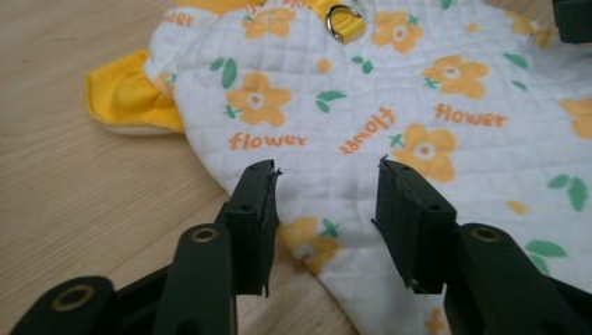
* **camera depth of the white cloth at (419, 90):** 0.139 m
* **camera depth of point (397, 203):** 0.078 m
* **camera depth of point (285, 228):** 0.102 m
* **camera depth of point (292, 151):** 0.121 m
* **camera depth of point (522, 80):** 0.141 m
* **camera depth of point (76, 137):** 0.148 m
